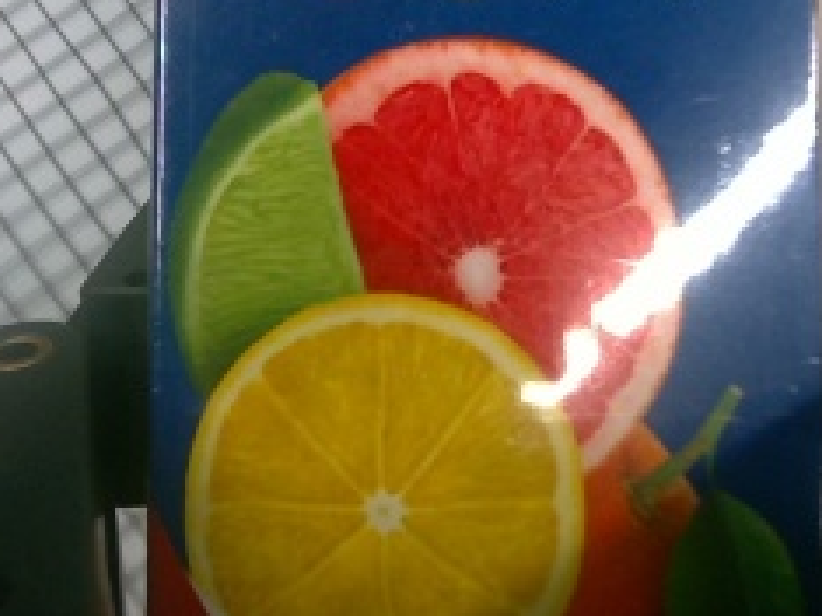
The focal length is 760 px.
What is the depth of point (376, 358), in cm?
7.1
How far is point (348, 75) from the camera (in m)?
0.07
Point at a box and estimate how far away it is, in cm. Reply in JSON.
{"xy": [491, 439], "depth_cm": 7.0}
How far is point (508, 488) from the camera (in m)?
0.07
